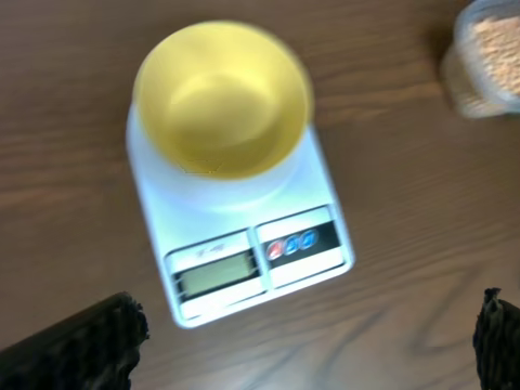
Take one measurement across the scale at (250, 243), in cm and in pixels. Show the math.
Physical span ≈ 15.4 cm
Edge pixels: (146, 221), (326, 170)
Span in pixels = √((326 − 146)² + (221 − 170)²) = 187 px
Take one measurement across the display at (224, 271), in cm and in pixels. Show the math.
Physical span ≈ 5.7 cm
Edge pixels: (182, 286), (253, 262)
Span in pixels = √((253 − 182)² + (286 − 262)²) = 75 px
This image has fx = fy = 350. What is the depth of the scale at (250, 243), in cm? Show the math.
Distance = focal length × physical span ÷ span in pixels = 350 × 15.4 ÷ 187 = 28.8 cm
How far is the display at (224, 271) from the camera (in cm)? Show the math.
Distance = focal length × physical span ÷ span in pixels = 350 × 5.7 ÷ 75 = 26.6 cm
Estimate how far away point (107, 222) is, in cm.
28.8
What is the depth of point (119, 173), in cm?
29.8
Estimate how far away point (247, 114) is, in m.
0.29
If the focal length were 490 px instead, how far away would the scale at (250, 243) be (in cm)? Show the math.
Distance = focal length × physical span ÷ span in pixels = 490 × 15.4 ÷ 187 = 40.4 cm
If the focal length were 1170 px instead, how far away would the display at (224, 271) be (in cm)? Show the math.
Distance = focal length × physical span ÷ span in pixels = 1170 × 5.7 ÷ 75 = 88.9 cm
